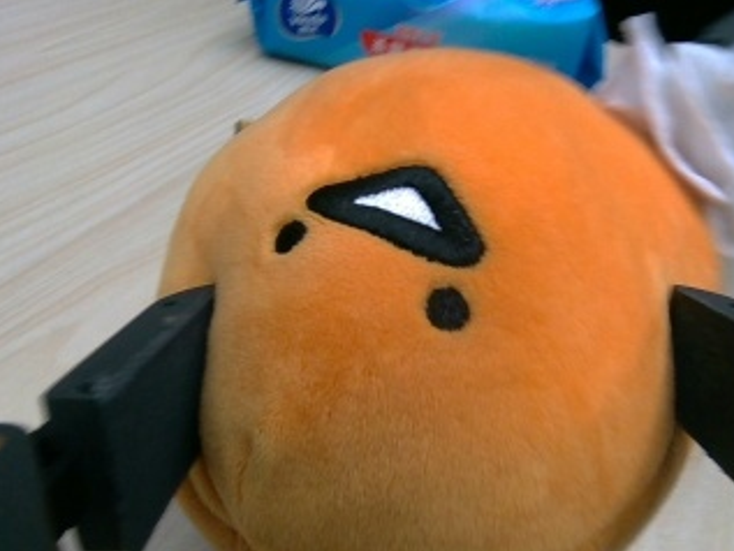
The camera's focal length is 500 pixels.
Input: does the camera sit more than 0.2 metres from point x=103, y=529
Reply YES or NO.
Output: NO.
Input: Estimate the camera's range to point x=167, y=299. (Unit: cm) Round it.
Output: 8 centimetres.
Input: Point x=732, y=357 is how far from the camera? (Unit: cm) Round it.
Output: 7 centimetres.
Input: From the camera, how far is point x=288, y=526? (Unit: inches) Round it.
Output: 3 inches.
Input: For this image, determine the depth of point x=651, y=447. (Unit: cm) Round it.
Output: 8 centimetres.
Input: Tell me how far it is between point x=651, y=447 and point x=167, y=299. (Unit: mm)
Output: 81 millimetres.
